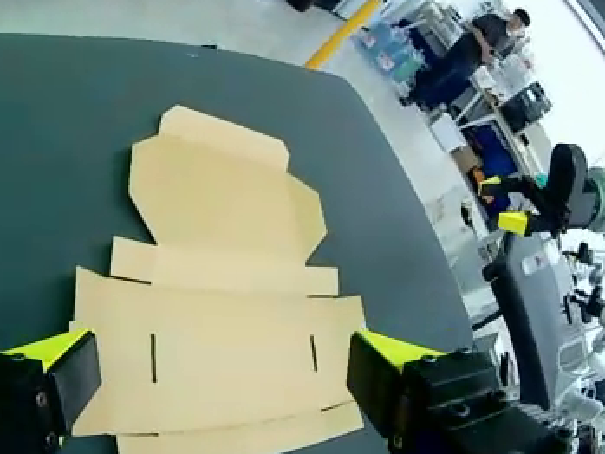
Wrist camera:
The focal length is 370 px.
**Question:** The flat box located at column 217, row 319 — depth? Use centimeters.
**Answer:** 34.2 cm

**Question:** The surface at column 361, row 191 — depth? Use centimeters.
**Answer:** 62.9 cm

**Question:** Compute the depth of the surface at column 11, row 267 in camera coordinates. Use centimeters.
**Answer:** 22.6 cm

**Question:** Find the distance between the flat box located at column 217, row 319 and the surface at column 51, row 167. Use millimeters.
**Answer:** 221 mm

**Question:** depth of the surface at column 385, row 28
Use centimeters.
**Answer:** 336.8 cm

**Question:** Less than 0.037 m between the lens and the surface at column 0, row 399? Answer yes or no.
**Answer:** no

